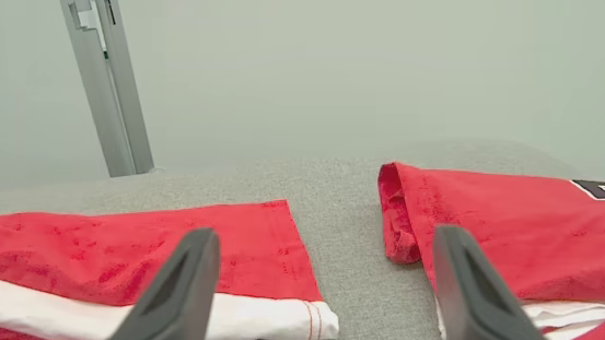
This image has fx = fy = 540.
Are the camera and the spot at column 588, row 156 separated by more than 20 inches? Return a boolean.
True

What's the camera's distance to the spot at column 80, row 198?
19 inches

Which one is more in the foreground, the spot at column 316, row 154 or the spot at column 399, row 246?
The spot at column 399, row 246

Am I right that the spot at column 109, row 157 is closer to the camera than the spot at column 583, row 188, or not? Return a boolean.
False

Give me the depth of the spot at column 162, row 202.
18 inches

